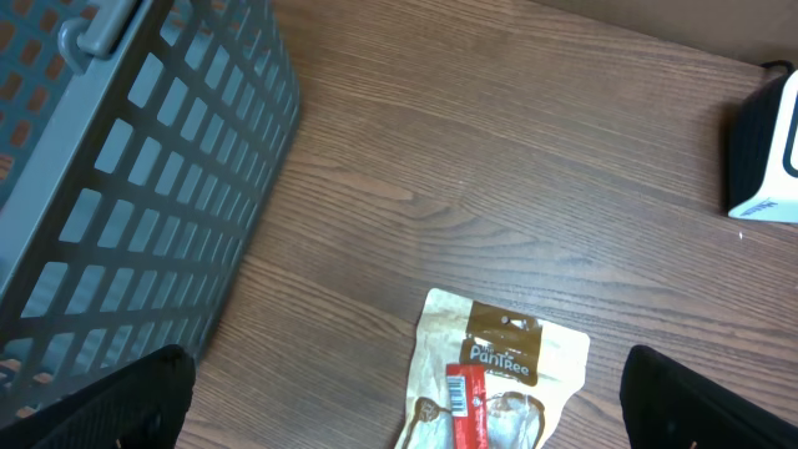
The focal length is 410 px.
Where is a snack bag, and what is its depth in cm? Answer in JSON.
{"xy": [496, 367], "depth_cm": 35.6}
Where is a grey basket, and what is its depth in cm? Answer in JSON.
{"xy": [131, 211], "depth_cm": 21.5}
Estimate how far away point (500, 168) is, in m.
0.417
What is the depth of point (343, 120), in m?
0.439
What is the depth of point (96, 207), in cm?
18.8
